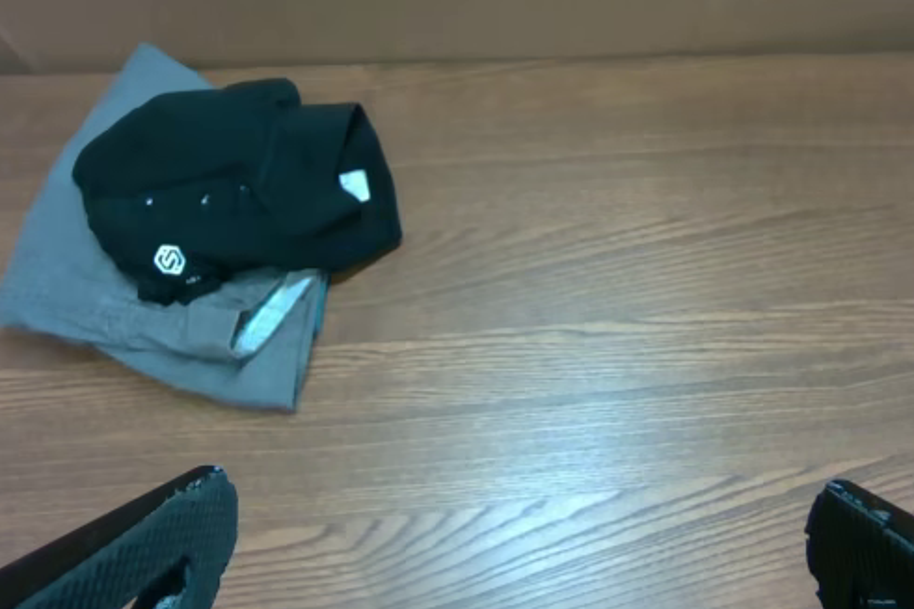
What distance is the black garment @ column 216, row 200 from the camera at? In inches, please.
20 inches
how long the black garment @ column 216, row 200 is? In inches, please.
10 inches
